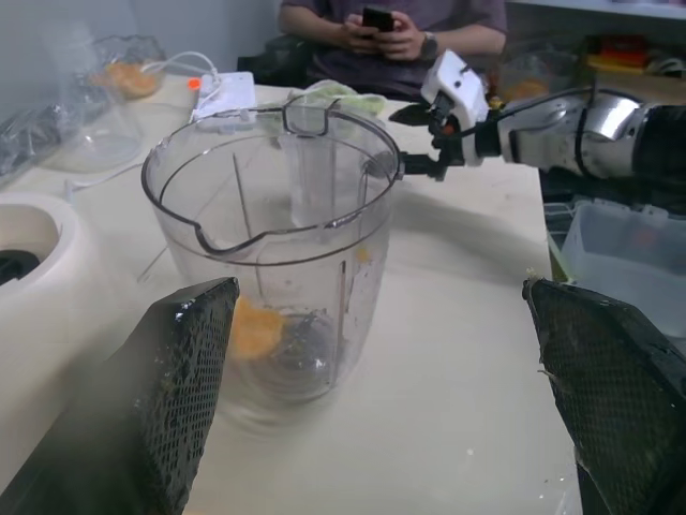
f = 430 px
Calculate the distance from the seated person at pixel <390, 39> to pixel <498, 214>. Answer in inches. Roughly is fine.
25
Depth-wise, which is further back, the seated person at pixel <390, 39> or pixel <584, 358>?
seated person at pixel <390, 39>
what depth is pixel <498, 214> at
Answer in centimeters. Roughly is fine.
48
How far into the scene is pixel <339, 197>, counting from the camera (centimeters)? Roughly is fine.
29
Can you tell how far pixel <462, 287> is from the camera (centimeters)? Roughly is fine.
39
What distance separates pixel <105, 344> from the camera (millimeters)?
235
